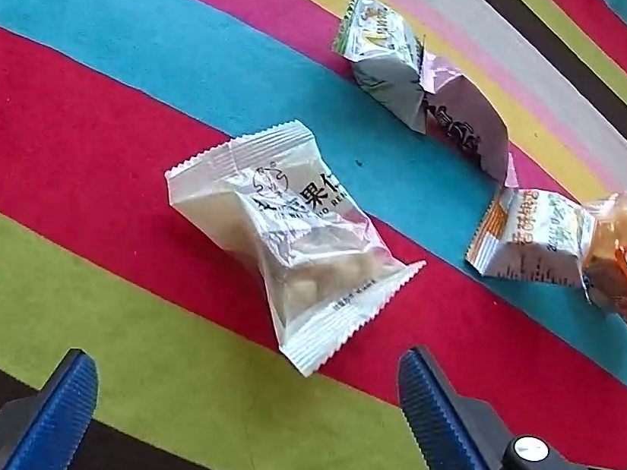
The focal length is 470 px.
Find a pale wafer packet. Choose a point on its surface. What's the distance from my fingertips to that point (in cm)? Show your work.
Where the fingertips would meet: pixel (250, 356), depth ~ 13.1 cm
Pale wafer packet: pixel (263, 193), depth ~ 14.7 cm
Ahead = object depth - fingertip depth = 14.7 - 13.1 = 1.6 cm
Right of the fingertips ~ 0.4 cm
Down from the fingertips ~ -4.8 cm
Distance = sqrt(ahead**2 + right**2 + down**2) = sqrt(1.6**2 + 0.4**2 + (-4.8)**2) = 5.1 cm
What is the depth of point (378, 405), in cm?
15.5
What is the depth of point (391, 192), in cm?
19.4
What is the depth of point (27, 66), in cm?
15.7
